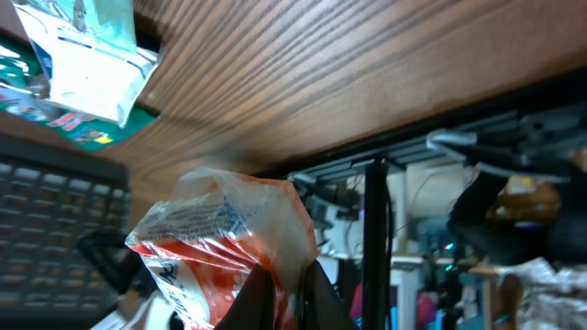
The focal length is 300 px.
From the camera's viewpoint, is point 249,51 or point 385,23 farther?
point 249,51

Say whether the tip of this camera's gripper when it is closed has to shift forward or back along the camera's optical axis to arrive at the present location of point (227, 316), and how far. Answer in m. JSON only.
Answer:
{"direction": "back", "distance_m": 0.035}

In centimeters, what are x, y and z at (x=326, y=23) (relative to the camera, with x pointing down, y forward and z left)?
(-8.8, 18.6, -2.3)

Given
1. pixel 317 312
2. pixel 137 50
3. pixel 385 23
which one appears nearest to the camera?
pixel 317 312

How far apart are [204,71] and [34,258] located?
0.428m

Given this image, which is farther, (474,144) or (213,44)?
(474,144)

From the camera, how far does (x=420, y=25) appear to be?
7.04 inches

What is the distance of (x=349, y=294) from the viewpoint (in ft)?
1.988

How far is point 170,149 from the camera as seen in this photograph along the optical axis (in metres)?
0.444

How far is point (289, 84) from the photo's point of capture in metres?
0.253

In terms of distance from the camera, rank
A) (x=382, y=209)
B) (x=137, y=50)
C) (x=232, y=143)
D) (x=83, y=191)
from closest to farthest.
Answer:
(x=137, y=50), (x=382, y=209), (x=232, y=143), (x=83, y=191)

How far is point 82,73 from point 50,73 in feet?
0.076

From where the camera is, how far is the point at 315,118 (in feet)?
0.996

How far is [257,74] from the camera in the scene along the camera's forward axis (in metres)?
0.245

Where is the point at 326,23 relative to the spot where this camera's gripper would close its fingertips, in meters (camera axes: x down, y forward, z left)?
(-0.123, 0.092, -0.022)

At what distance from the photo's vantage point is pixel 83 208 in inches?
19.56

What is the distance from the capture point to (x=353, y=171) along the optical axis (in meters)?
0.388

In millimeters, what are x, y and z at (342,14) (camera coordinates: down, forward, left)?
(-90, 178, -31)

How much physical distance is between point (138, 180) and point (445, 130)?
0.619 meters

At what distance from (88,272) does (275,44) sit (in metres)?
0.489

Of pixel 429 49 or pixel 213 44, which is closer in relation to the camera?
pixel 429 49

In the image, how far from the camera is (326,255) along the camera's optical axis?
607mm

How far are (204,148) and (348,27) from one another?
29.2cm

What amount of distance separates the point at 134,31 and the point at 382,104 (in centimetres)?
20.1

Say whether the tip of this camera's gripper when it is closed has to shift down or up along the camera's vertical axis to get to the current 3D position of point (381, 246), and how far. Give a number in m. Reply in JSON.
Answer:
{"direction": "down", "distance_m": 0.054}

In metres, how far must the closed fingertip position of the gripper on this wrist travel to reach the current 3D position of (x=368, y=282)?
0.253

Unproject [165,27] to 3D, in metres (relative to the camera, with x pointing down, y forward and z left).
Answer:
(-0.095, 0.205, 0.087)
